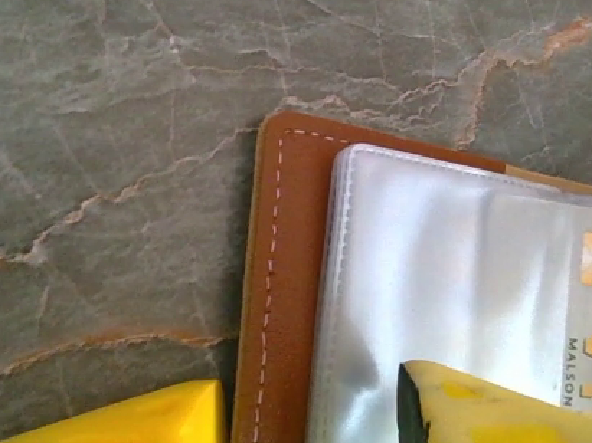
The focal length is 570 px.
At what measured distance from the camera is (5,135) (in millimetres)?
80

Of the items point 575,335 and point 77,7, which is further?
point 575,335

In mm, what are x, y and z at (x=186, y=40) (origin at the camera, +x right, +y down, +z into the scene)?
(-18, -30, 93)

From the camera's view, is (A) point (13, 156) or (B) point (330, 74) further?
(B) point (330, 74)

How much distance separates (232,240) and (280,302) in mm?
13

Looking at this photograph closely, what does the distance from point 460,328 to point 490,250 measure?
1.6cm

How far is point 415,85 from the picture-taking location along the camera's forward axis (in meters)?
0.116

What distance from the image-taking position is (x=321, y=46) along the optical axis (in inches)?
4.15

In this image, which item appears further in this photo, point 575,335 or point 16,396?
point 575,335

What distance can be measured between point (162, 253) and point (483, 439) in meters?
0.054

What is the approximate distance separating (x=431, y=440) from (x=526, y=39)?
10.3cm

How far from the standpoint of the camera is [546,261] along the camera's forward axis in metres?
0.114

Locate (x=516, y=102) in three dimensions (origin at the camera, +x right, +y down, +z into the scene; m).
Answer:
(0.052, -0.028, 0.131)

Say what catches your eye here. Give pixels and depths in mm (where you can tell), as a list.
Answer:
- clear plastic sleeve (429,299)
- card holder (283,268): 95 mm
- desk (140,10): 89 mm

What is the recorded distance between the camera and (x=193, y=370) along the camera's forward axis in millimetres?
94

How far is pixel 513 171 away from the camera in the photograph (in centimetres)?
12.6

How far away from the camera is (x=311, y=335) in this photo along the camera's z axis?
96 millimetres

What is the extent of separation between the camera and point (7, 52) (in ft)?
0.263
